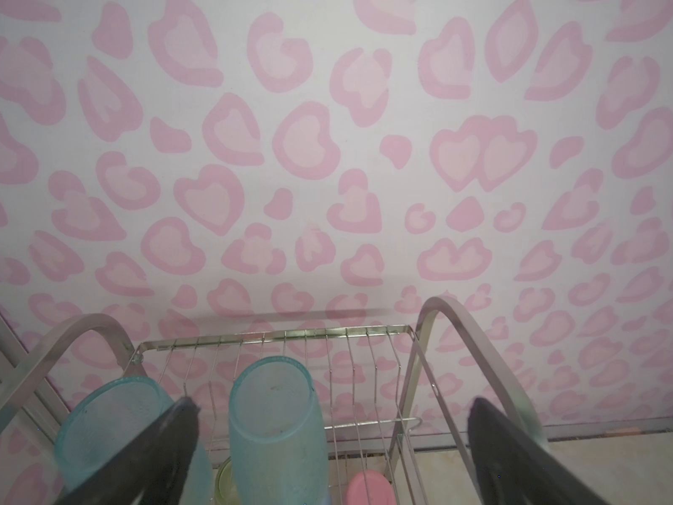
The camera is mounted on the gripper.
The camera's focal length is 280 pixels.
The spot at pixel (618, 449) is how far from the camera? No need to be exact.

551 mm

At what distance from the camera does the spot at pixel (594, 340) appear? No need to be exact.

484 mm

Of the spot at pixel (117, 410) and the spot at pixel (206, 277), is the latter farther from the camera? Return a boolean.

true

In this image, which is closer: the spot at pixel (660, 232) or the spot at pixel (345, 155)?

the spot at pixel (345, 155)

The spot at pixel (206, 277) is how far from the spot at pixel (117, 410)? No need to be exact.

191 mm

